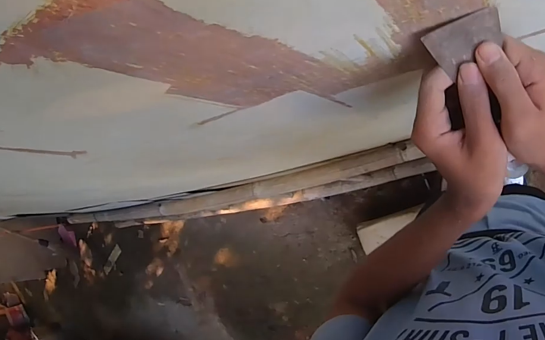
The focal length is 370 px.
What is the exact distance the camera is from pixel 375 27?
0.696 feet

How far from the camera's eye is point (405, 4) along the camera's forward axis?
7.13 inches

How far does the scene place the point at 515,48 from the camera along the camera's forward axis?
20.0 centimetres

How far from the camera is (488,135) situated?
228 mm

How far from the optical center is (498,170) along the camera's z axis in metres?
0.25

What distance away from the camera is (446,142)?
9.86 inches

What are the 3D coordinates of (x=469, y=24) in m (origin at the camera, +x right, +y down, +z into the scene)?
(0.130, -0.096, 0.205)

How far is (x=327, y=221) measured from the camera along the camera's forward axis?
1858 mm

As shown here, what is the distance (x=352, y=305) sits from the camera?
0.43 meters

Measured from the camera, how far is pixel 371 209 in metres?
1.77
